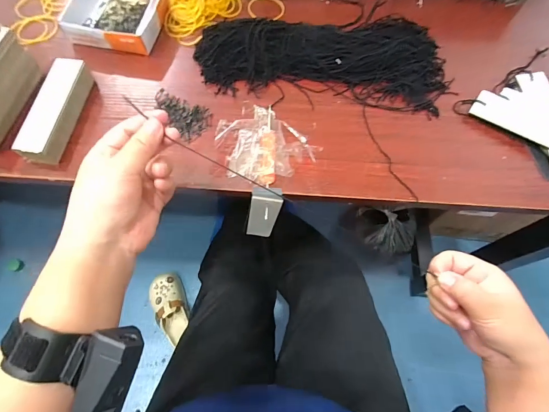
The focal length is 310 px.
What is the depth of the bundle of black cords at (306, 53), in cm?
38.1
